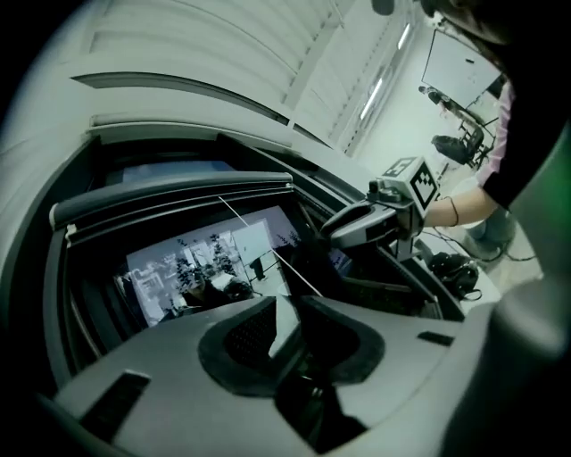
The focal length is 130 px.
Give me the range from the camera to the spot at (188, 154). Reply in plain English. Maybe 68.6 cm.
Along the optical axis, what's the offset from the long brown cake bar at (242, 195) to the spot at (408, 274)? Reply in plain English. I can't spot any long brown cake bar.
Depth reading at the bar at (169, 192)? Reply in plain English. About 21.1 cm from the camera.
